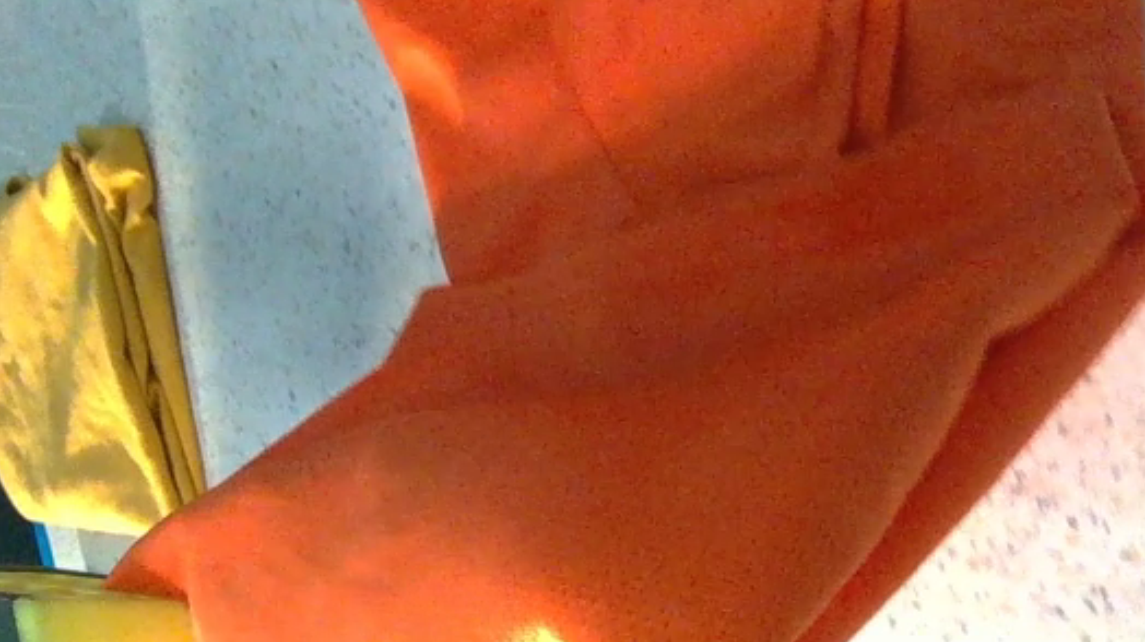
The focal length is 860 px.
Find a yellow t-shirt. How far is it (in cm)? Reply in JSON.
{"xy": [77, 339], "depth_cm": 46.6}
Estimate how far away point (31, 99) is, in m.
0.510
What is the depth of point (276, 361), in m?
0.395
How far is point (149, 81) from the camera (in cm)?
42.0
